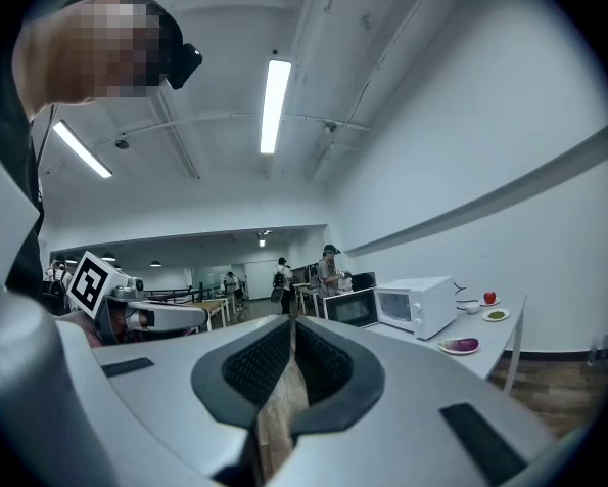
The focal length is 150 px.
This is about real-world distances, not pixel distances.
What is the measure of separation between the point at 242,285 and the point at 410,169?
5523 millimetres

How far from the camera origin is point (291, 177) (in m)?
3.43

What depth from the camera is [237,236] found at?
5.22m

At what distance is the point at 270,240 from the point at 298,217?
2.58m

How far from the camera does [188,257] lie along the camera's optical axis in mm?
4547

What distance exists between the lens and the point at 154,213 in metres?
2.41

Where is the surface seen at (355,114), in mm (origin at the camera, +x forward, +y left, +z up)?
(1794, -758, 1851)

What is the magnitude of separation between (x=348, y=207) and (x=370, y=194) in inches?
25.37

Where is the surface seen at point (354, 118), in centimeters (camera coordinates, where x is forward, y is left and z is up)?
(185.8, -75.7, 182.8)

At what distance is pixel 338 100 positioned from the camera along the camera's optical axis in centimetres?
161.0

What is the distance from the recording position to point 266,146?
1858 millimetres

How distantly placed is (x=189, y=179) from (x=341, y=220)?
3.44m

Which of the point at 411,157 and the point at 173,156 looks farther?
the point at 173,156

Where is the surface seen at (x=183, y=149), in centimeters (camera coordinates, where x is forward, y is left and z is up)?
(193.5, 201.1, 158.6)

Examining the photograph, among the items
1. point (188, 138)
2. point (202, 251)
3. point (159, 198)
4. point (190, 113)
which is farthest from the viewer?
point (202, 251)

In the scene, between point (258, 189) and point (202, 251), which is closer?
point (258, 189)

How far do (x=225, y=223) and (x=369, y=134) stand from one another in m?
3.00

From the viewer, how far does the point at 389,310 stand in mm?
1008

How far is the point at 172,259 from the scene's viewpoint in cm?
434.0

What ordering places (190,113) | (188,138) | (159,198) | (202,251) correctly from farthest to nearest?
(202,251), (159,198), (188,138), (190,113)

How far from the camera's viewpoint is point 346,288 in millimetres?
2709

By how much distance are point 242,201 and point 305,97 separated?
221.3 cm

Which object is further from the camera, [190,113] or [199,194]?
[199,194]
